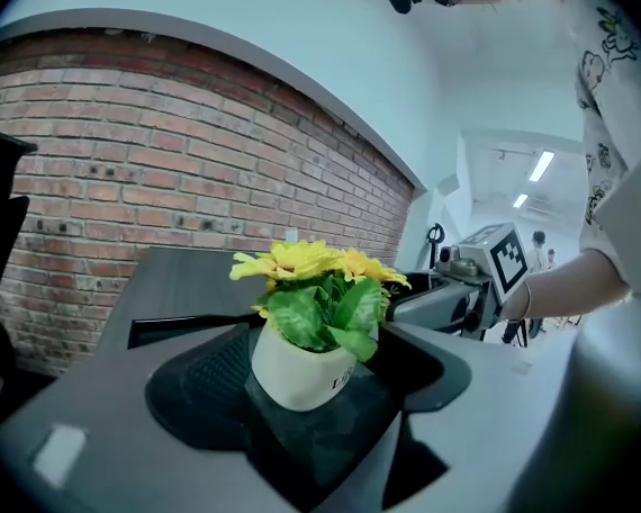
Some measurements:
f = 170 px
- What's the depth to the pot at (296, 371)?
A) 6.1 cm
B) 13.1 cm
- B
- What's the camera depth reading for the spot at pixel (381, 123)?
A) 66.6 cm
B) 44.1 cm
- A
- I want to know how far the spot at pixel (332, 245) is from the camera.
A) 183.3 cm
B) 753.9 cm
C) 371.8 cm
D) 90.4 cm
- D
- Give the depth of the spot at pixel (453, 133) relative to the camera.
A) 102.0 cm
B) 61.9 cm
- A
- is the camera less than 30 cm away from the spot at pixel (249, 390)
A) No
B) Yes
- B
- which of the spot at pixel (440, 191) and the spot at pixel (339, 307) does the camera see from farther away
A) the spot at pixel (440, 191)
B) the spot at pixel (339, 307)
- A
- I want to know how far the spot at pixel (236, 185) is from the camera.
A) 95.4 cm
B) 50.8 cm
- B
